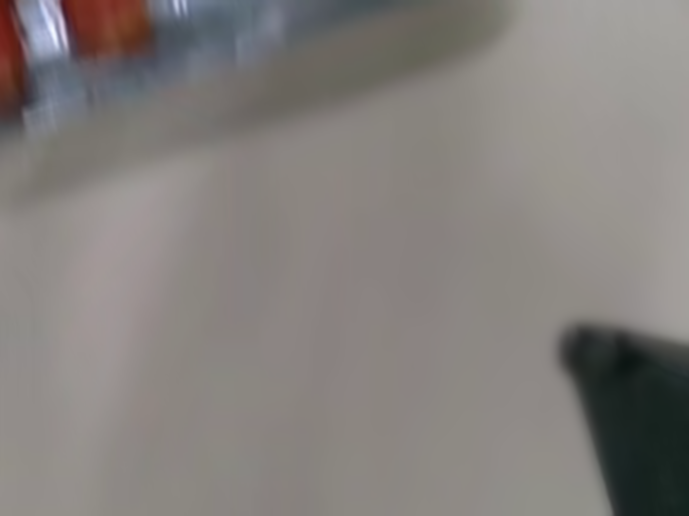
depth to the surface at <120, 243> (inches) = 6.6
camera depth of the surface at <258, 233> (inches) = 6.8
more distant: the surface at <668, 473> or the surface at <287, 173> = surface at <287, 173>
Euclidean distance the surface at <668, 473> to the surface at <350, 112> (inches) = 4.5
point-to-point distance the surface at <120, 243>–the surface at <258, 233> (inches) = 1.0
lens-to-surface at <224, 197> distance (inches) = 6.9
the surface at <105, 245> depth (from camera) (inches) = 6.6
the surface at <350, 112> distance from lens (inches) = 7.4
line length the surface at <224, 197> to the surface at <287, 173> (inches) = 0.5
